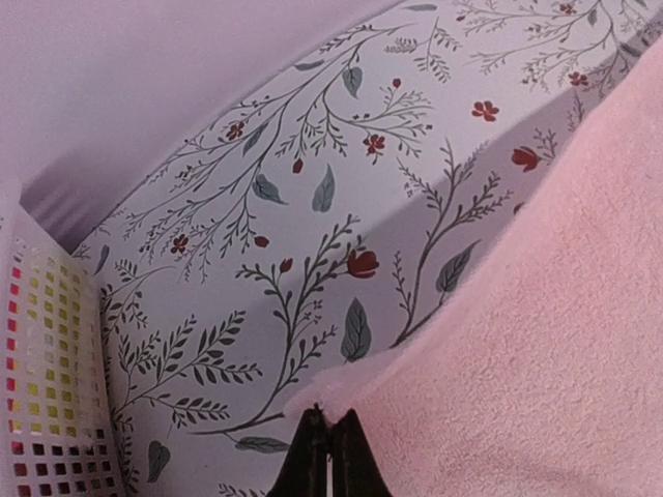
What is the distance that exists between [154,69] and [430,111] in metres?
0.20

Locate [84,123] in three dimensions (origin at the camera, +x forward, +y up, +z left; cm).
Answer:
(22.3, 9.5, 19.4)

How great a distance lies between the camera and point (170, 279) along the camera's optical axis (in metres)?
0.22

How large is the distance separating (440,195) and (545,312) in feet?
0.26

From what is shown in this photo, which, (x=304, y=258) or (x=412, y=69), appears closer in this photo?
(x=304, y=258)

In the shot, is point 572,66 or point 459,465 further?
point 572,66

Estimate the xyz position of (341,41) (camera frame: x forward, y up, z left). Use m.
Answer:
(0.251, 0.161, -0.010)

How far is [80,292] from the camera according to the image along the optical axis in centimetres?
20.3

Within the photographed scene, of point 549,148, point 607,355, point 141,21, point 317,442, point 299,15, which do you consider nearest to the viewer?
point 317,442

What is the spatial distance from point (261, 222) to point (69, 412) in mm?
165

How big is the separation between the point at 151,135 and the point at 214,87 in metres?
0.07

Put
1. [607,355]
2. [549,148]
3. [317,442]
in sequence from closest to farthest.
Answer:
[317,442]
[607,355]
[549,148]

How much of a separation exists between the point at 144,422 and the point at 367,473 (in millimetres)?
188

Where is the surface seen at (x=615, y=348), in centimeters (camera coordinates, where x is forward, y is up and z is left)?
(11.5, -4.6, -12.7)

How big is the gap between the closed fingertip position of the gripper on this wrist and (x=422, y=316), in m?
0.08

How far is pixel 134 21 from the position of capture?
188 millimetres

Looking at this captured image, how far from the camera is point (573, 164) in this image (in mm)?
156

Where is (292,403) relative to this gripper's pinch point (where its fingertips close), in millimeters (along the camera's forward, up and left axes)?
(68, -27, 18)

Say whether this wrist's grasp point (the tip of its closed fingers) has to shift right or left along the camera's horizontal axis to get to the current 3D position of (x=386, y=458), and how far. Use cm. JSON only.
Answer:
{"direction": "right", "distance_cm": 2.6}

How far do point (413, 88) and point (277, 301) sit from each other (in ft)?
0.51

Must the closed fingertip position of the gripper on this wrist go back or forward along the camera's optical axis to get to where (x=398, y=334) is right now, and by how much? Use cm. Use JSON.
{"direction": "forward", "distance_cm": 6.4}

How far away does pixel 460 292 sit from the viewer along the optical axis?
0.506 feet

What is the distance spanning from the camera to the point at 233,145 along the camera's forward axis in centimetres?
24.3

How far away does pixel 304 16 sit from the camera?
25.0 centimetres

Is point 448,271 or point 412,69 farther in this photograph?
point 412,69

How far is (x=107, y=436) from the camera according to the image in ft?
0.56

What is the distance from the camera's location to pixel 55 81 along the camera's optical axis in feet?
0.61
